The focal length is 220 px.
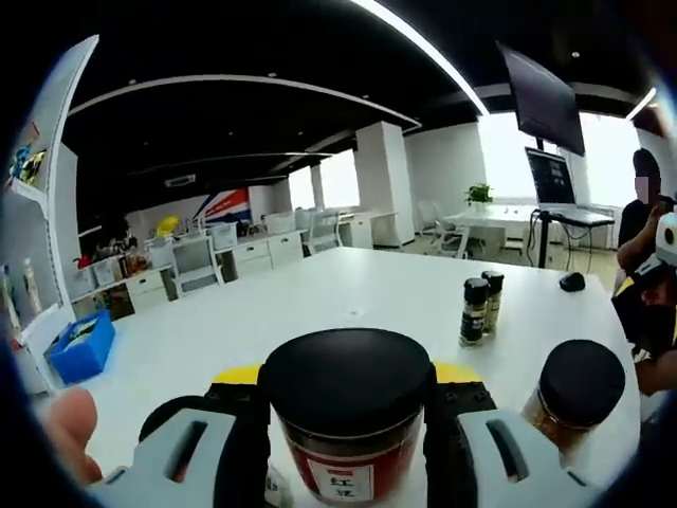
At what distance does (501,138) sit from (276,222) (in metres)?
4.416

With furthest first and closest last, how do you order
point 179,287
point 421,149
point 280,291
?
point 421,149
point 179,287
point 280,291

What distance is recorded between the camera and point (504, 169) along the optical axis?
3.359 metres

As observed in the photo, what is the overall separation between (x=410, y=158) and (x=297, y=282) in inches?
199.05

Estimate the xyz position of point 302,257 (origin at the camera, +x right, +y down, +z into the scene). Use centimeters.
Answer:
(-51.2, -0.3, 254.3)

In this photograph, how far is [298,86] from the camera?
7.299 ft

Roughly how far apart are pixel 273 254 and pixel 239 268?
15.89 inches

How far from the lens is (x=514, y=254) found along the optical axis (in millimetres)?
2794

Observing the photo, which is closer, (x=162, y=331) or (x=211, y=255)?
(x=162, y=331)

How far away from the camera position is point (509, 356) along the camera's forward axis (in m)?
0.251

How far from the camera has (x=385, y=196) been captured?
4.105m

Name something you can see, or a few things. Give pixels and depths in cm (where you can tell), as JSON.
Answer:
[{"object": "black lid", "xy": [574, 394]}, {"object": "red label", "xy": [347, 482]}, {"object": "white desk", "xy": [317, 302], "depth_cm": 56.3}]

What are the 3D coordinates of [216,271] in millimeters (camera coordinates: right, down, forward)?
(-1248, 130, 1888)

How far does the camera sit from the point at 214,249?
1.894 meters

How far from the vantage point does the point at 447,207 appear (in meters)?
4.471

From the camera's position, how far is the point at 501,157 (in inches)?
130.21

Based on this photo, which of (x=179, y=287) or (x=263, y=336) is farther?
(x=179, y=287)

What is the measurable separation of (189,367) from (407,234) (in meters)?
4.357
